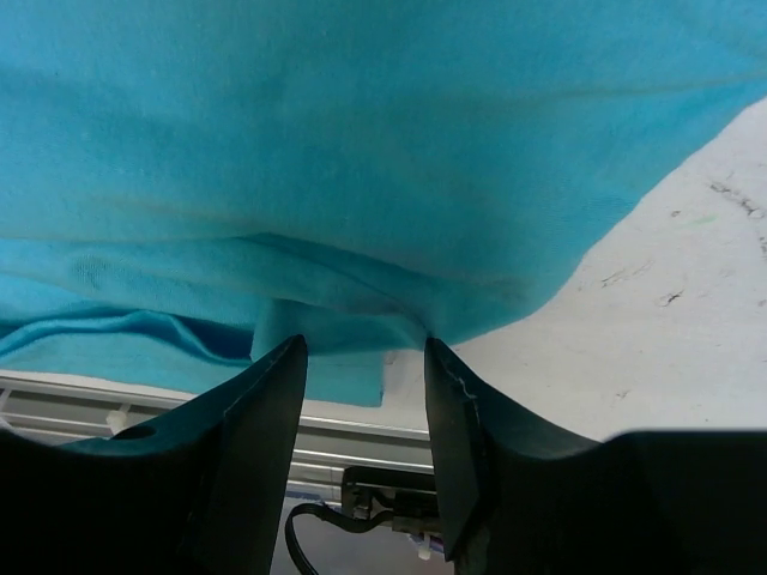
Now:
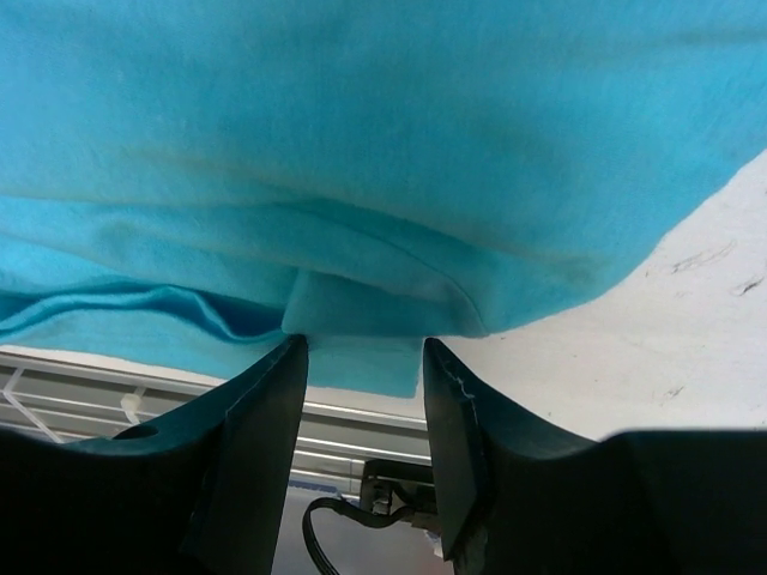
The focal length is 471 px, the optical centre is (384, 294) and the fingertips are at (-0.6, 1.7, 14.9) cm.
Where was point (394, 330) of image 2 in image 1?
[355, 347]
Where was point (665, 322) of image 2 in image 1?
[603, 331]
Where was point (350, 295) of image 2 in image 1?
[309, 316]
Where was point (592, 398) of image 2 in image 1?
[547, 402]
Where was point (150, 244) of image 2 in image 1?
[122, 275]
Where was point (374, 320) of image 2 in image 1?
[335, 338]
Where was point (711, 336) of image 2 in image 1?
[646, 342]
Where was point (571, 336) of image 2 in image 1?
[519, 346]
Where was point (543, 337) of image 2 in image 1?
[494, 348]
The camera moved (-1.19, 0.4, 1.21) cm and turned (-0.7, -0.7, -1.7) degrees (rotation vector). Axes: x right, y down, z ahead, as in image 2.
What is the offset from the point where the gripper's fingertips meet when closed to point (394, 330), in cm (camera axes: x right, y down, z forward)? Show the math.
In image 1: (355, 347)
Lens distortion: small
With the camera's turn undone = (355, 347) rotated by (0.7, 0.7, 1.7) degrees = (359, 340)
Shift in x = 359 − 394 = -35 px
Pixels from centre = 359 − 384 = -25 px
Depth = (focal length × move right − pixels from centre × move ahead) / shift = (471 × (-1.19) − (-25) × 1.21) / (-35) = (-560.49 − (-30.25)) / (-35) = -530.24 / (-35) = 15.1 cm
Right of the camera = (x − centre x) × depth / focal length = (394 − 384) × 15.1 / 471 = 0.3 cm
Down from the camera = (y − centre y) × depth / focal length = (330 − 294) × 15.1 / 471 = 1.2 cm
Offset = (right, down, depth) − fingertips = (0.3, 1.2, 15.1) − (-0.6, 1.7, 14.9) = (0.9, -0.5, 0.2) cm
Between the fingers? yes
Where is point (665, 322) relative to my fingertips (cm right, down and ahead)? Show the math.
In image 1: (603, 331)
Lens distortion: small
With the camera's turn undone = (603, 331) rotated by (0.7, 0.7, 1.7) degrees = (609, 332)
Shift in x = 609 − 665 = -56 px
Pixels from centre = 609 − 384 = 225 px
Depth = (focal length × move right − pixels from centre × move ahead) / shift = (471 × (-1.19) − 225 × 1.21) / (-56) = (-560.49 − 272.25) / (-56) = -832.74 / (-56) = 14.9 cm
Right of the camera = (x − centre x) × depth / focal length = (665 − 384) × 14.9 / 471 = 8.9 cm
Down from the camera = (y − centre y) × depth / focal length = (322 − 294) × 14.9 / 471 = 0.9 cm
Offset = (right, down, depth) − fingertips = (8.9, 0.9, 14.9) − (-0.6, 1.7, 14.9) = (9.5, -0.8, 0.0) cm
Between the fingers? no
